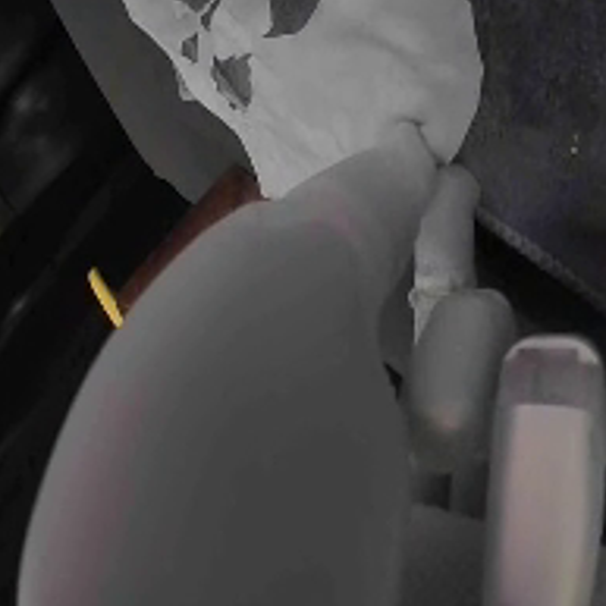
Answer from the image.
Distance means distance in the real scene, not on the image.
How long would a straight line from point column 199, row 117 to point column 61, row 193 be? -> 0.877 metres
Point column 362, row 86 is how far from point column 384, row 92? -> 0.009 metres
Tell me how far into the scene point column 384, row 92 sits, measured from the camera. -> 0.118 metres
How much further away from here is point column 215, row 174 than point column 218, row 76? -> 0.137 metres
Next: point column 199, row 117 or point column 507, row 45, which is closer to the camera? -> point column 507, row 45
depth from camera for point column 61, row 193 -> 0.967 metres
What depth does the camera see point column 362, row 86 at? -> 0.123 metres
